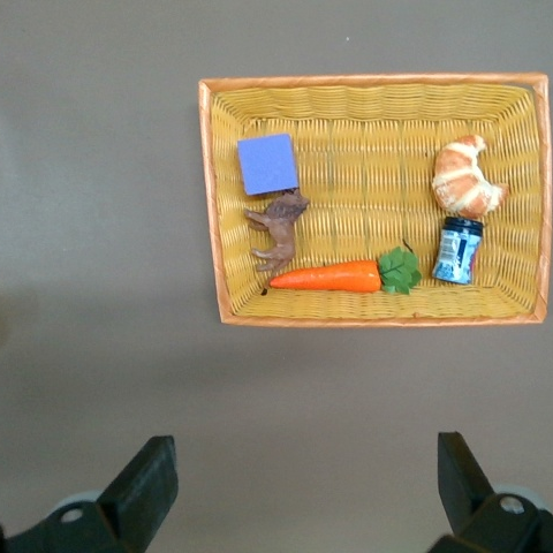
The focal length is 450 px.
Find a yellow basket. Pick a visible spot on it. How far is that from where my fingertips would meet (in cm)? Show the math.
Where the fingertips would meet: pixel (308, 440), depth ~ 16.4 cm
Yellow basket: pixel (370, 133), depth ~ 55.6 cm
Forward = object depth - fingertip depth = 55.6 - 16.4 = 39.2 cm
Right of the fingertips ~ 5.1 cm
Down from the fingertips ~ -24.1 cm
Total distance = sqrt(forward**2 + right**2 + down**2) = sqrt(39.2**2 + 5.1**2 + (-24.1)**2) = 46.3 cm
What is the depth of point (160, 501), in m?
0.14
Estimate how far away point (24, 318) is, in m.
0.60
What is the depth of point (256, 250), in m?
0.56
